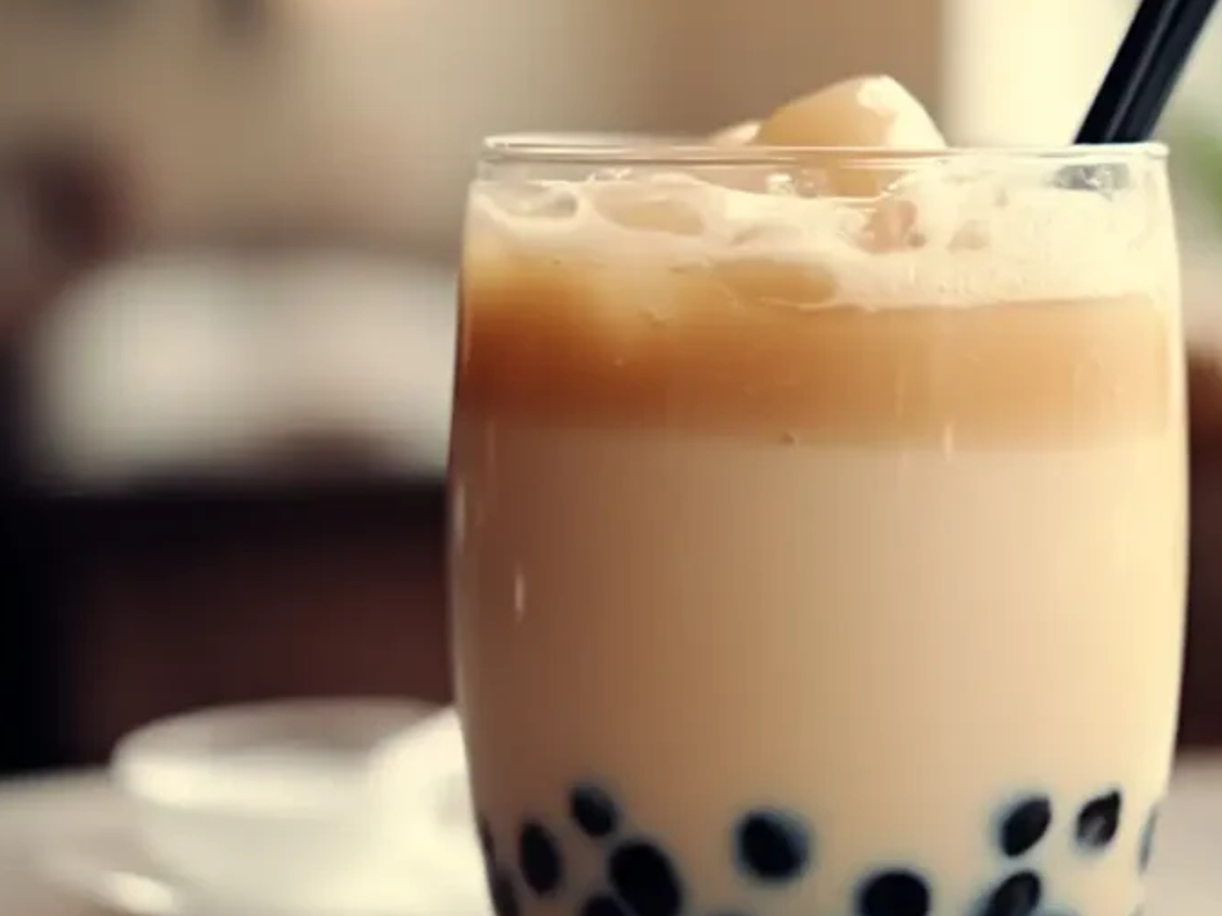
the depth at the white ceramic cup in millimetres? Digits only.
906

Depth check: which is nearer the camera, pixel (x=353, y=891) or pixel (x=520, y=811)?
pixel (x=520, y=811)

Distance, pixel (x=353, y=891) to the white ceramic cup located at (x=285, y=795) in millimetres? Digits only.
40

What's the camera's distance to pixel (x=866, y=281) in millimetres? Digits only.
715

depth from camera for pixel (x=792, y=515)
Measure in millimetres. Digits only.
716

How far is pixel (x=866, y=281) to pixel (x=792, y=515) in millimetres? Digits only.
51

